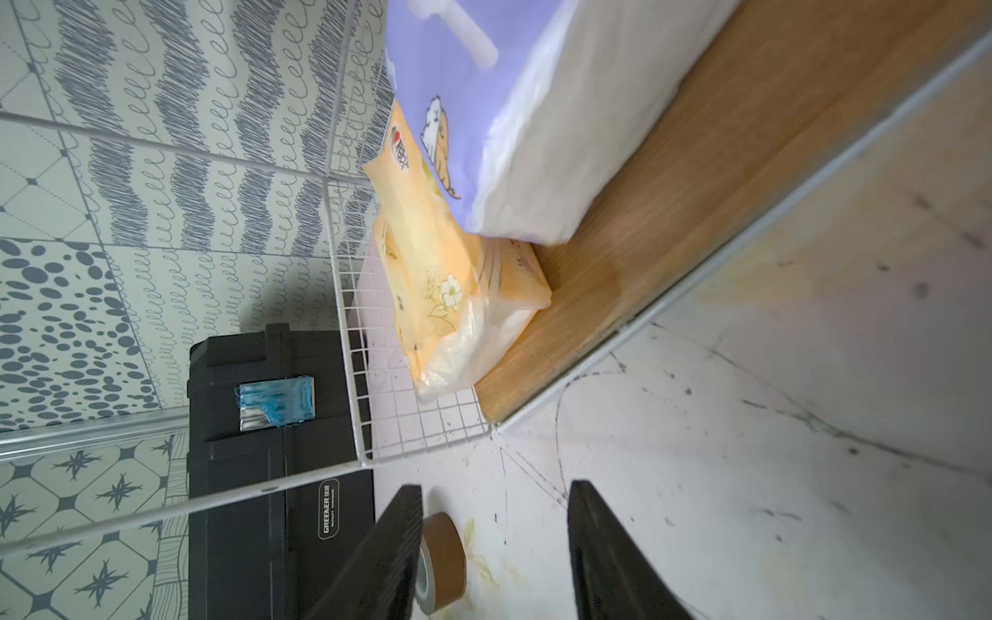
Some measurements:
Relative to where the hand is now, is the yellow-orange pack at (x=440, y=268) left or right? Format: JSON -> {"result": "left"}
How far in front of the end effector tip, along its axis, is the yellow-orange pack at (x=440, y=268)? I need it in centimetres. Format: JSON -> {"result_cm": 8.3}
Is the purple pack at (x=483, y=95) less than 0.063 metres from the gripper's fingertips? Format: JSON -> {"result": false}
